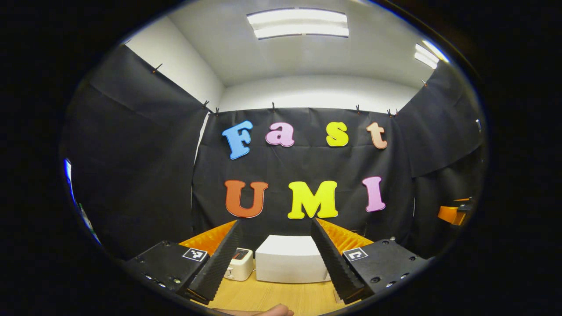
lens-to-spot at pixel 274,139 distance: 40.5 inches
the spot at pixel 316,94 observed depth: 66.3 inches
spatial distance the spot at pixel 268,133 to the spot at pixel 360,77: 80.8 inches
the spot at pixel 360,77 distance from lens: 64.8 inches
the spot at pixel 268,133 camera range: 41.2 inches
depth at the spot at pixel 169,154: 27.7 inches
more distant of the spot at pixel 166,143 / the spot at pixel 243,133: the spot at pixel 243,133
